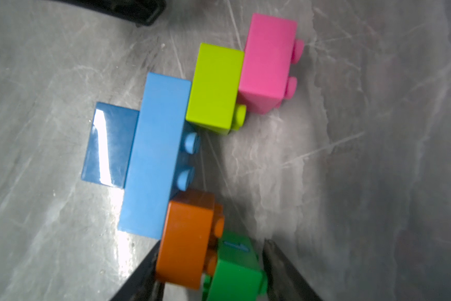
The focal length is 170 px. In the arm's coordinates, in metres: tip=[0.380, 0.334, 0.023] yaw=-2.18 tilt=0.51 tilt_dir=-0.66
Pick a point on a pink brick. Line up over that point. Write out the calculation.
Pink brick: at (273, 48)
Spot straight below the gripper: (211, 249)
Error right in the image ≈ 0.024 m
Error up in the image ≈ 0.088 m
Image right, in the arm's axes = (cos(yaw), sin(yaw)) = (cos(-2.18), sin(-2.18)) = (-0.572, -0.820)
Image up, in the arm's axes = (-sin(yaw), cos(yaw)) = (0.820, -0.572)
Move = error right * image right + error up * image up = 0.024 * (-0.572, -0.820) + 0.088 * (0.820, -0.572) = (0.058, -0.070) m
Target = tip + move = (0.380, 0.334) + (0.058, -0.070) = (0.438, 0.264) m
Distance to move = sqrt(0.058^2 + (-0.070)^2) = 0.091 m
Lined up to begin with (within 0.02 m)? 0.091 >= 0.02, so no
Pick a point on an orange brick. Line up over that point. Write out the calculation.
Orange brick: at (194, 224)
Spot straight below the gripper: (211, 249)
Error right in the image ≈ -0.008 m
Error up in the image ≈ 0.021 m
Image right, in the arm's axes = (cos(yaw), sin(yaw)) = (cos(-2.18), sin(-2.18)) = (-0.572, -0.820)
Image up, in the arm's axes = (-sin(yaw), cos(yaw)) = (0.820, -0.572)
Move = error right * image right + error up * image up = -0.008 * (-0.572, -0.820) + 0.021 * (0.820, -0.572) = (0.022, -0.005) m
Target = tip + move = (0.380, 0.334) + (0.022, -0.005) = (0.402, 0.329) m
Distance to move = sqrt(0.022^2 + (-0.005)^2) = 0.023 m
Lined up to begin with (within 0.02 m)? 0.023 >= 0.02, so no
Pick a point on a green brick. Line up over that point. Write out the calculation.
Green brick: at (214, 111)
Spot straight below the gripper: (211, 249)
Error right in the image ≈ 0.000 m
Error up in the image ≈ 0.065 m
Image right, in the arm's axes = (cos(yaw), sin(yaw)) = (cos(-2.18), sin(-2.18)) = (-0.572, -0.820)
Image up, in the arm's axes = (-sin(yaw), cos(yaw)) = (0.820, -0.572)
Move = error right * image right + error up * image up = 0.000 * (-0.572, -0.820) + 0.065 * (0.820, -0.572) = (0.053, -0.037) m
Target = tip + move = (0.380, 0.334) + (0.053, -0.037) = (0.433, 0.297) m
Distance to move = sqrt(0.053^2 + (-0.037)^2) = 0.065 m
Lined up to begin with (within 0.02 m)? 0.065 >= 0.02, so no
